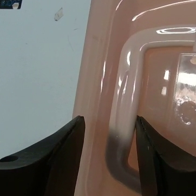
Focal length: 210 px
(1) How far do the fingertips need to slide left or right to match up with the pale lid handle at (123, 127)? No need to be exact. Answer in a sentence.
Solution: The TCP must translate sideways to align with the pale lid handle at (123, 127), by 0.01 metres to the right.
(2) Depth estimate for the pale lid handle at (123, 127), please. No need to be exact. Answer in a sentence.
Solution: The camera is separated from the pale lid handle at (123, 127) by 0.14 metres.
